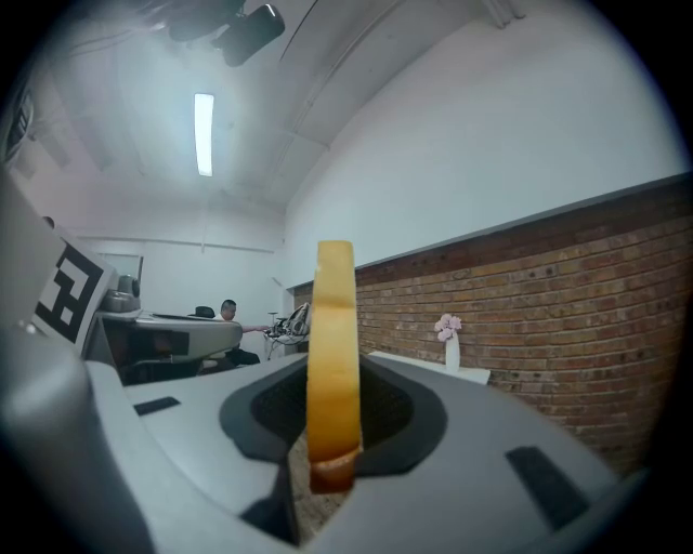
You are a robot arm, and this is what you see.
<question>Estimate how far from the lens point 461,273 is. (Unit: feet)</question>
<answer>about 2.5 ft</answer>
<question>What's the camera's distance to point 199,210 in feet?</question>
<answer>about 6.7 ft</answer>
<question>How far is point 316,131 away from point 481,229 in feet?</question>
<answer>about 6.6 ft</answer>
<question>From the camera, how far is point 444,261 in feet?</question>
<answer>about 2.8 ft</answer>
<question>If I'm looking through this camera, how far away is point 230,284 in feet?</question>
<answer>about 7.3 ft</answer>
